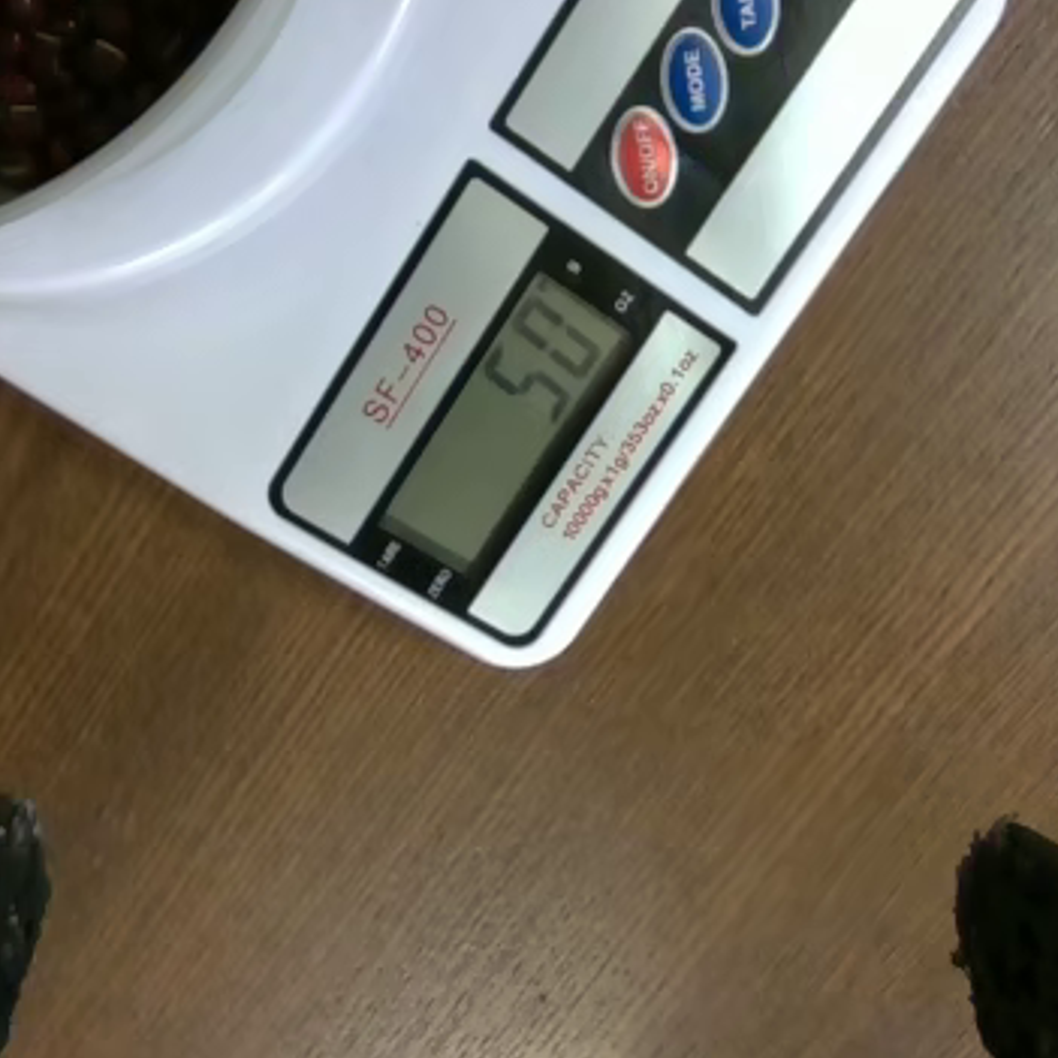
> I'm curious how wide the display at (529, 396) is. Round it.
2 cm.
